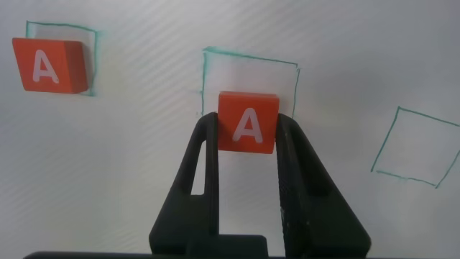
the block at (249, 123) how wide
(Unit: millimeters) Probably around 28 millimeters.
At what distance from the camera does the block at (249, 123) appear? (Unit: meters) The camera is 0.114 meters from the block at (249, 123).
